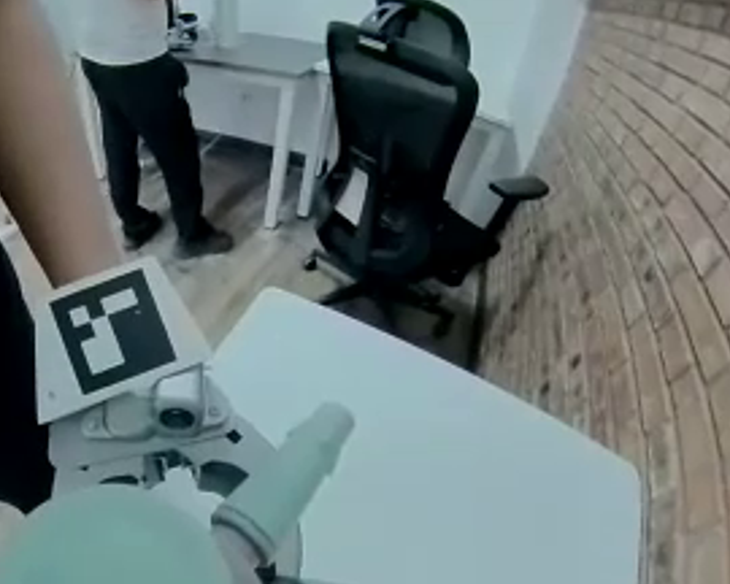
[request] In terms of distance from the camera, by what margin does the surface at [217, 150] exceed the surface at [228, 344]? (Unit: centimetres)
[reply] 222.9 cm
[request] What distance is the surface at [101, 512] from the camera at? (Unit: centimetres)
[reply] 5.0 cm
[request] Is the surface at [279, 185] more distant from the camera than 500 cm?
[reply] nope
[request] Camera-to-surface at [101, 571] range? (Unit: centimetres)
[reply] 4.5 cm
